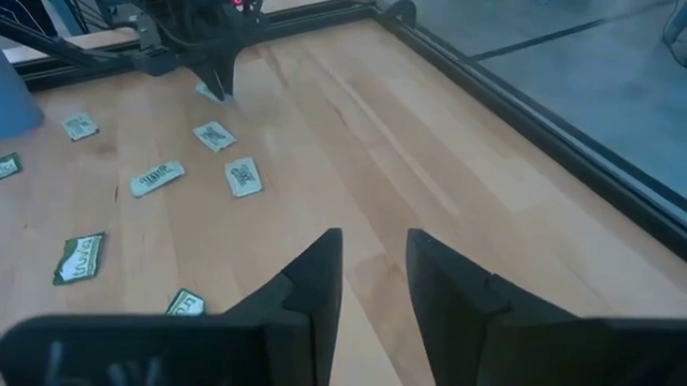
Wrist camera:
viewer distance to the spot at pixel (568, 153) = 40.3 centimetres
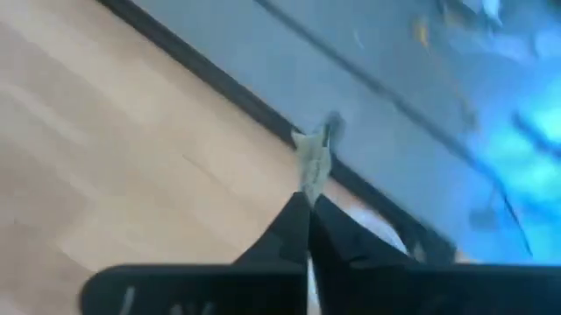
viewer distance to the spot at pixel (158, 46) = 37.8 centimetres
